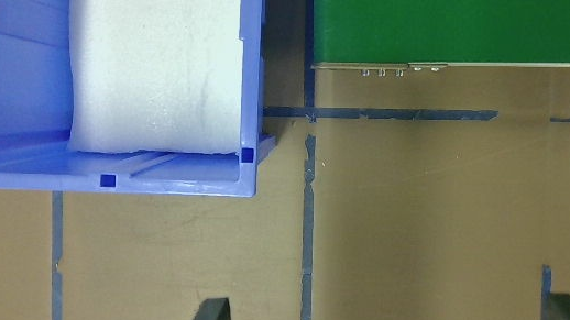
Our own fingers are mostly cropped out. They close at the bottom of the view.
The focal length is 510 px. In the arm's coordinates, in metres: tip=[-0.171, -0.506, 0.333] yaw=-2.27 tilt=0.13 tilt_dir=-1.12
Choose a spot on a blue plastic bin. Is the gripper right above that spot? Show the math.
Blue plastic bin: at (30, 92)
Where the gripper would land: (340, 187)
Error right in the image ≈ -0.246 m
Error up in the image ≈ 0.091 m
Image right, in the arm's axes = (cos(yaw), sin(yaw)) = (cos(-2.27), sin(-2.27)) = (-0.644, -0.765)
Image up, in the arm's axes = (-sin(yaw), cos(yaw)) = (0.765, -0.644)
Move = error right · image right + error up · image up = -0.246 · (-0.644, -0.765) + 0.091 · (0.765, -0.644) = (0.228, 0.130) m
New position = tip + move = (-0.171, -0.506) + (0.228, 0.130) = (0.057, -0.376) m
Length of the move = √(0.228² + 0.130²) = 0.262 m
Lined up (within 0.02 m)? 0.262 ≥ 0.02, so no
